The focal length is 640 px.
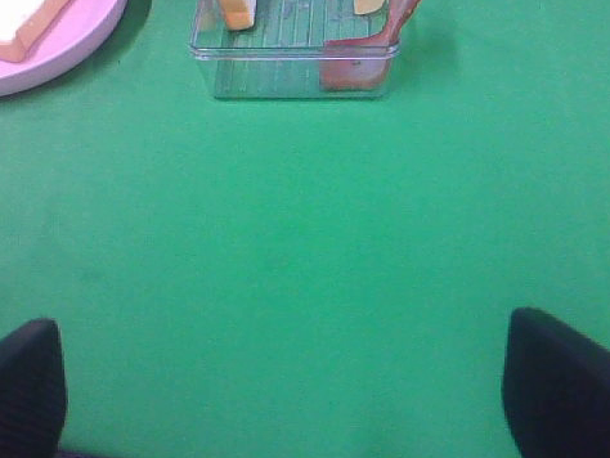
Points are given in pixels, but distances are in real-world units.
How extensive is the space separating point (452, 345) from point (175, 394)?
14.3 cm

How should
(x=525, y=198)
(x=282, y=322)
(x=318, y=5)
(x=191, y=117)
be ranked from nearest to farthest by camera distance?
(x=282, y=322) < (x=525, y=198) < (x=191, y=117) < (x=318, y=5)

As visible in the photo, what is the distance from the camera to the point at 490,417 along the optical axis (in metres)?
0.319

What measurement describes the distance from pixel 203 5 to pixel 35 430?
37.2cm

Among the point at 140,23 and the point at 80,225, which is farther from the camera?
the point at 140,23

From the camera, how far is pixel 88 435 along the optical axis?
1.062ft

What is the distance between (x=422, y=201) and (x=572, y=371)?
286 mm

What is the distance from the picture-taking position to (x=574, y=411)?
10.1cm

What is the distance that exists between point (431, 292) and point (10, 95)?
1.039 ft

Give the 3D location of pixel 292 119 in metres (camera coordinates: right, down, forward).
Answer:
(-0.008, -0.072, 0.420)

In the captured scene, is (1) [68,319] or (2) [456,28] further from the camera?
(2) [456,28]

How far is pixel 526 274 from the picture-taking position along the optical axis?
35.5 cm

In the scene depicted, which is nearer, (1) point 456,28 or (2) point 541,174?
(2) point 541,174

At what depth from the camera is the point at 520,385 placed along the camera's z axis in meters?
0.118

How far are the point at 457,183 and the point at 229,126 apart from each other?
0.490ft

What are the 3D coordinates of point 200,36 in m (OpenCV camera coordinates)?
(-0.069, -0.127, 0.418)

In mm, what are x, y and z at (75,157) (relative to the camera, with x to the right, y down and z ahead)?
(-150, -46, 413)

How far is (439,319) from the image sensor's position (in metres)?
0.345

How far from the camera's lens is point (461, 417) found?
320 millimetres

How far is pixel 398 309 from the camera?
349mm

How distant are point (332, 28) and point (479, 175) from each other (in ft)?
0.513

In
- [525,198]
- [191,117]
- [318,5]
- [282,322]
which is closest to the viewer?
[282,322]

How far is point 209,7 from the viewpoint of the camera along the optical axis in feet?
1.427
